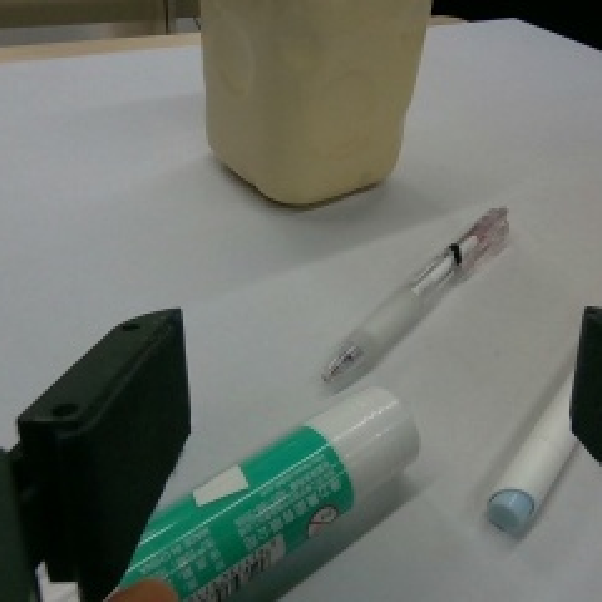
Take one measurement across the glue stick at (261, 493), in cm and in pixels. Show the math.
Real span ≈ 2.5 cm
Edges: (241, 461), (296, 548)
Span in pixels = √((296 - 241)² + (548 - 461)²) = 103 px
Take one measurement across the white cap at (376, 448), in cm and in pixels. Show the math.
Real span ≈ 2.5 cm
Edges: (345, 399), (394, 475)
Span in pixels = √((394 - 345)² + (475 - 399)²) = 90 px
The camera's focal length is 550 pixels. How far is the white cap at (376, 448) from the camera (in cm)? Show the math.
Depth = focal length · real span / span in pixels = 550 · 2.5 / 90 = 15.3 cm
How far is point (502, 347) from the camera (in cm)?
21.4
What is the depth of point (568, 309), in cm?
23.7
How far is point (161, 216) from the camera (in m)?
0.251
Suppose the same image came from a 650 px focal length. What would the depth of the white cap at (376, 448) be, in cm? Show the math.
Depth = focal length · real span / span in pixels = 650 · 2.5 / 90 = 18.1 cm
